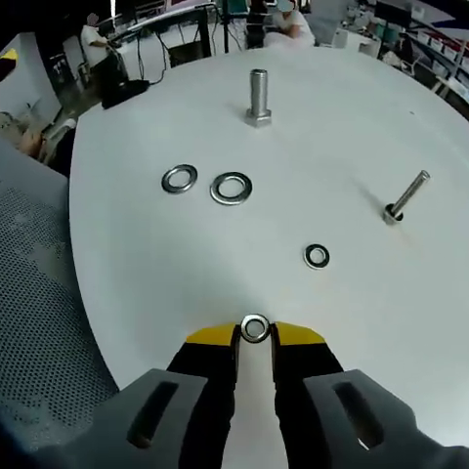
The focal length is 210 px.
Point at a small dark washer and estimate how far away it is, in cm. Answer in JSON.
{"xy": [316, 256], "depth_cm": 14.4}
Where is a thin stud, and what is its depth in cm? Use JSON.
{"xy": [406, 195], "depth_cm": 12.7}
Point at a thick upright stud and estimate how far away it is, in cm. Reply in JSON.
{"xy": [258, 96], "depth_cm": 19.0}
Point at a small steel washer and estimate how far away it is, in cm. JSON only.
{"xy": [254, 328], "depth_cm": 12.2}
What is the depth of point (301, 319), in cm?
12.4
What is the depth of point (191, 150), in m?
0.20
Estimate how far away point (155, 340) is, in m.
0.12
